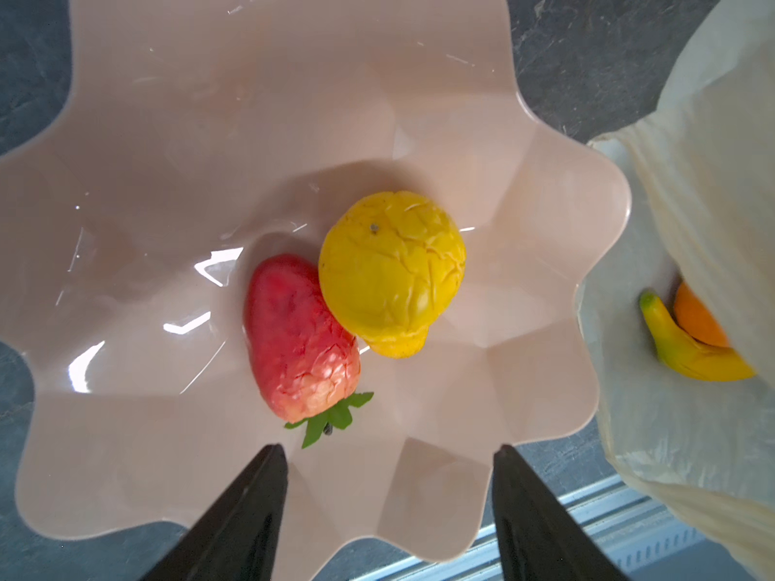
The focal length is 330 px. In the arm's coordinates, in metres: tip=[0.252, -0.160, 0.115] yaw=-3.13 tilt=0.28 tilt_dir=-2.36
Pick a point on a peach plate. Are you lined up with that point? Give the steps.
Peach plate: pixel (167, 175)
Spot straight below the gripper: (354, 357)
Gap right in the picture ≈ -0.072 m
Gap up in the picture ≈ 0.078 m
Picture right, in the arm's axes = (cos(yaw), sin(yaw)) = (cos(-3.13), sin(-3.13)) = (-1.000, -0.012)
Picture up, in the arm's axes = (-sin(yaw), cos(yaw)) = (0.012, -1.000)
Move = gap right × picture right + gap up × picture up = -0.072 × (-1.000, -0.012) + 0.078 × (0.012, -1.000) = (0.073, -0.077) m
New position = tip + move = (0.252, -0.160) + (0.073, -0.077) = (0.325, -0.237) m
Length of the move = √(0.073² + (-0.077)²) = 0.106 m
Lined up (within 0.02 m)? 0.106 ≥ 0.02, so no
